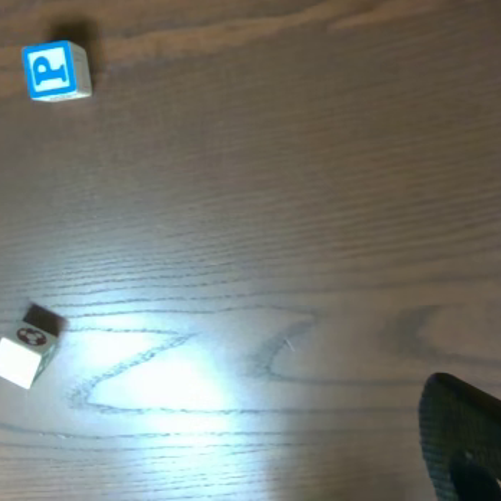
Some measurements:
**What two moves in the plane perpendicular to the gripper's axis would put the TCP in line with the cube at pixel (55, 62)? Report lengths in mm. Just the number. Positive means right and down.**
[-76, -52]

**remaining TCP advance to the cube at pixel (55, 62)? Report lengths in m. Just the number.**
0.217

